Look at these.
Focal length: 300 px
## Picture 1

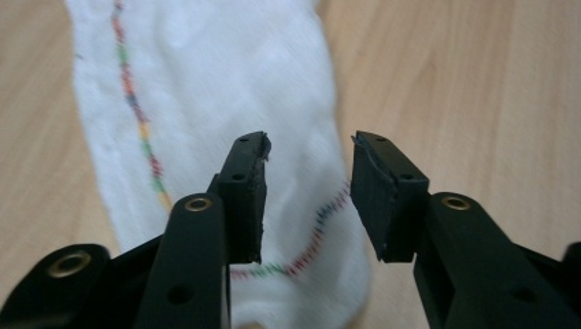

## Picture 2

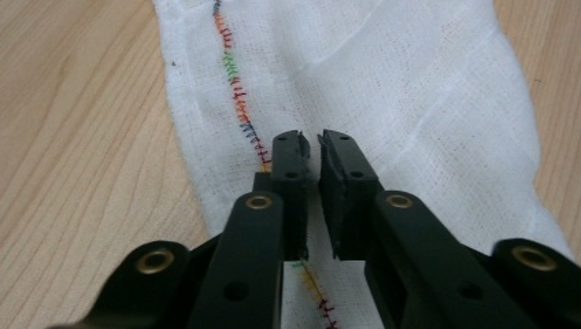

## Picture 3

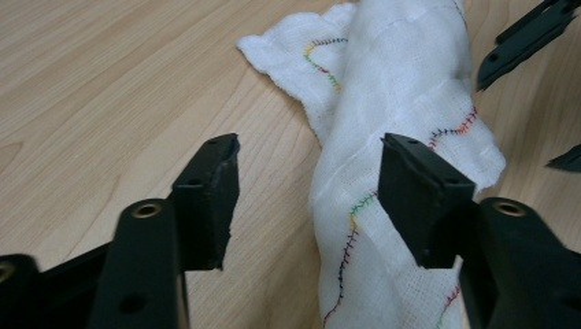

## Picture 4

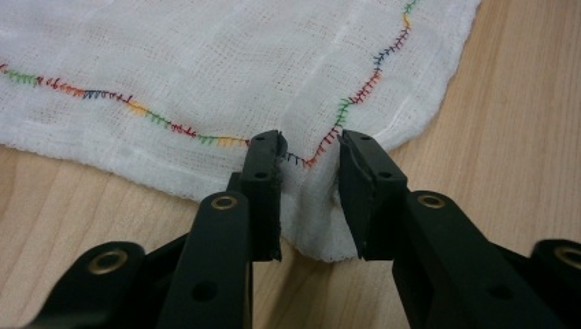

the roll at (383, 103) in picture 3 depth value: 13.9 cm
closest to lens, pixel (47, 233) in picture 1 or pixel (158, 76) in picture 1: pixel (47, 233) in picture 1
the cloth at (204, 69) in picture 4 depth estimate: 11.4 cm
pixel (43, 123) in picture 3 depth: 17.2 cm
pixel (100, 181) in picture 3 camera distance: 15.5 cm
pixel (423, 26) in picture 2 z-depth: 12.1 cm
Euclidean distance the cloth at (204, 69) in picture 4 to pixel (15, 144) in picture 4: 7.7 cm
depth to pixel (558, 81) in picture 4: 13.6 cm
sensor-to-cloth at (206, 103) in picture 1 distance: 15.5 cm
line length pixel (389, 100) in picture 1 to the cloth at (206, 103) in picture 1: 9.6 cm
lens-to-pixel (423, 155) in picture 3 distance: 8.3 cm
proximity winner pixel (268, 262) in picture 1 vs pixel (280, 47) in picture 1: pixel (268, 262) in picture 1
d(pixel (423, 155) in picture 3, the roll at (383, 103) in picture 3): 6.2 cm
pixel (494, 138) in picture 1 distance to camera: 14.6 cm
